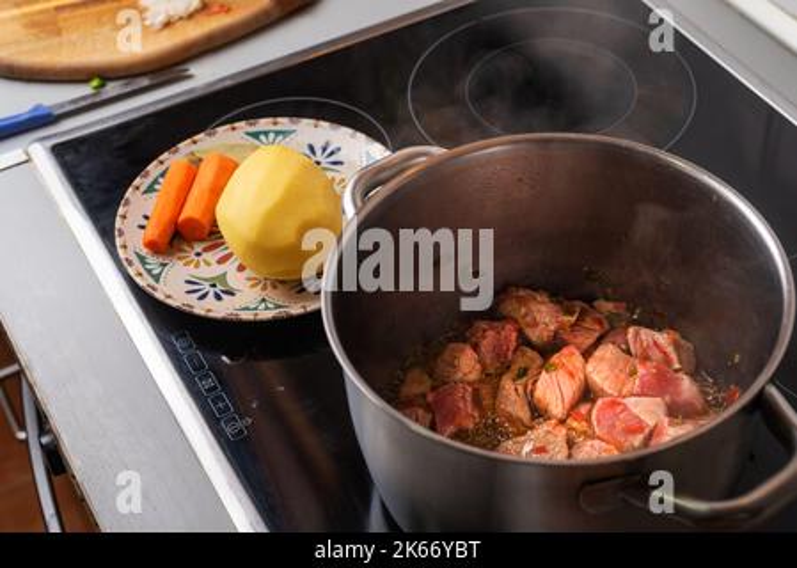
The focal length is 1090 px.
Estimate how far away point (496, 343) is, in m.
0.917
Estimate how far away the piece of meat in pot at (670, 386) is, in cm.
84.7
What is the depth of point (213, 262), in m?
1.014
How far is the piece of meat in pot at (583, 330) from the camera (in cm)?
92.4
